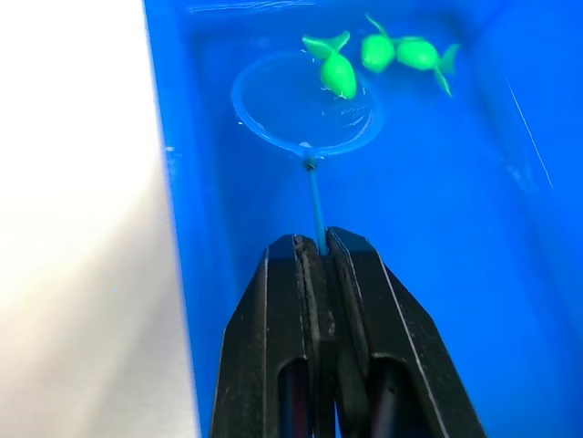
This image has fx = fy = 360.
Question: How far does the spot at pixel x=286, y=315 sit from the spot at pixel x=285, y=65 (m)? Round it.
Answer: 0.15 metres.

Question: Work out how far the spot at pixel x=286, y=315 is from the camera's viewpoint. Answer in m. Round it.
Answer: 0.06 metres.

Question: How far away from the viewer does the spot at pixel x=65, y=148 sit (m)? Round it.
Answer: 0.18 metres.

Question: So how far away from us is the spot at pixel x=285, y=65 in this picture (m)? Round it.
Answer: 0.18 metres.

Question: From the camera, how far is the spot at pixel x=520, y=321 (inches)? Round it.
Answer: 7 inches.

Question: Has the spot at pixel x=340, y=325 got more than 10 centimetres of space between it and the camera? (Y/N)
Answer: N.

